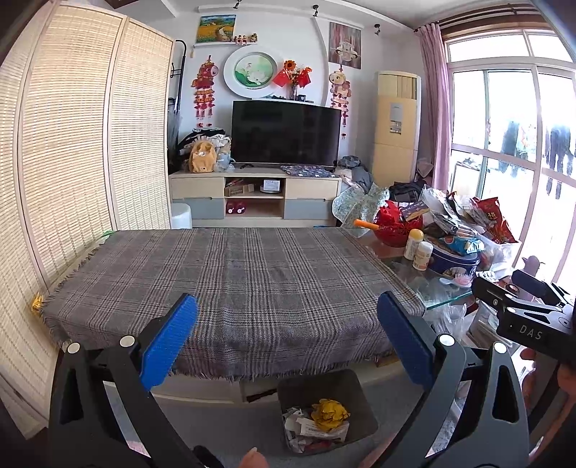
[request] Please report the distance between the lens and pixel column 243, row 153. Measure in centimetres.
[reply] 200.1
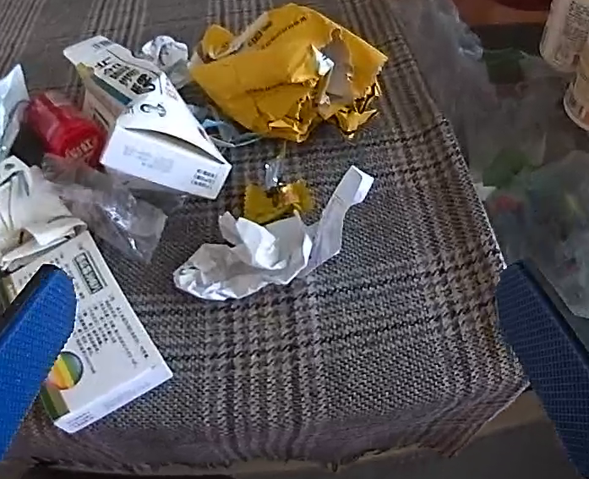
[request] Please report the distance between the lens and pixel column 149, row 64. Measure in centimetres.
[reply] 30.2
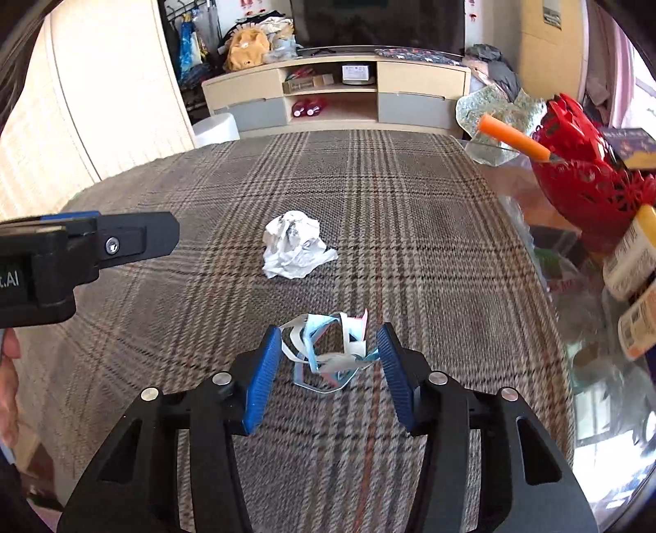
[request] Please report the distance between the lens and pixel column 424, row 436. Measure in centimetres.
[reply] 10.5
